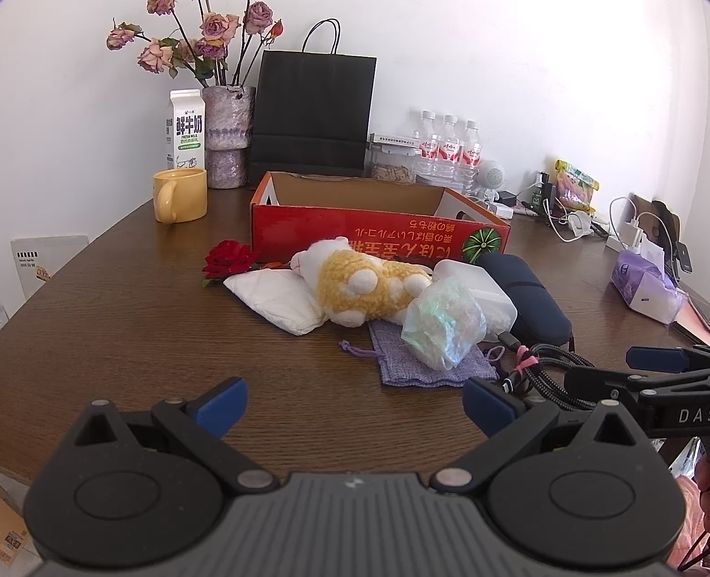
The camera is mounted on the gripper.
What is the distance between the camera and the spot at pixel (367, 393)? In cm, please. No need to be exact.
23 centimetres
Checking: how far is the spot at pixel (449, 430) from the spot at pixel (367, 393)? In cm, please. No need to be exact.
6 centimetres
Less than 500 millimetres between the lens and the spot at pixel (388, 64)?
nope
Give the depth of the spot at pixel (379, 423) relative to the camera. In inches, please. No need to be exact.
8 inches
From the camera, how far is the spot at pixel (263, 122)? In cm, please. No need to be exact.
66 centimetres
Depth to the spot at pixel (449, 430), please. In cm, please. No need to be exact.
20 centimetres
